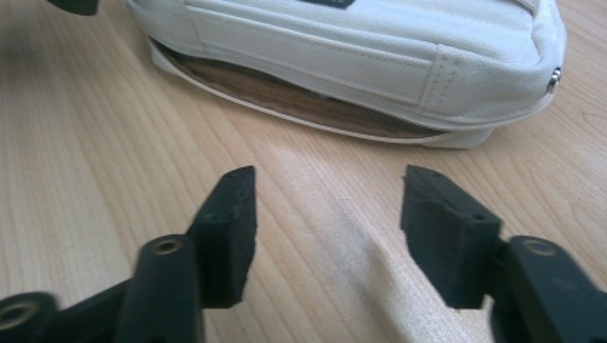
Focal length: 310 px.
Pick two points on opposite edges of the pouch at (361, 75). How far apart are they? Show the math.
Actual size ≈ 18.2 cm
Endpoints: (175, 75), (560, 75)
Apparent size = 560 - 175 = 385 px
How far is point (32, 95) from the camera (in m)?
0.191
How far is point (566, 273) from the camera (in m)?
0.059
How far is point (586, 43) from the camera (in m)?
0.185
